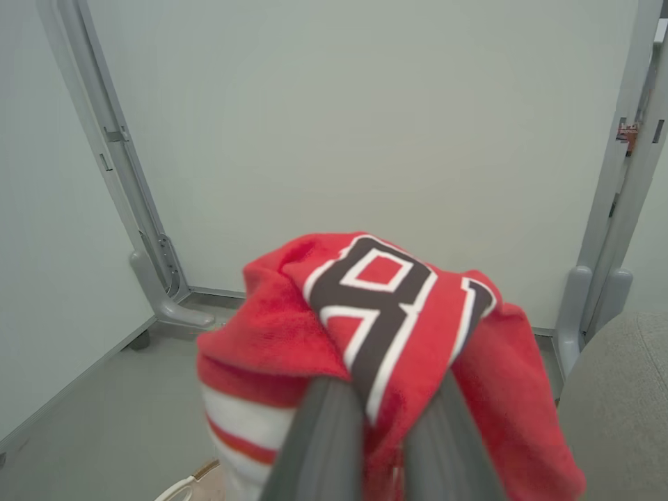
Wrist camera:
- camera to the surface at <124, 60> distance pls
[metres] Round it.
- Roughly 0.73 m.
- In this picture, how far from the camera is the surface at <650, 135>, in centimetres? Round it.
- That's 47 cm.
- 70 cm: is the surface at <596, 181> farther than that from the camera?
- No.
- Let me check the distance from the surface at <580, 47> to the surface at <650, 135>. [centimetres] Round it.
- Close to 18 cm.
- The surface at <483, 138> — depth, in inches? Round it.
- Roughly 22 in.
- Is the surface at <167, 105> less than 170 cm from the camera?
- Yes.
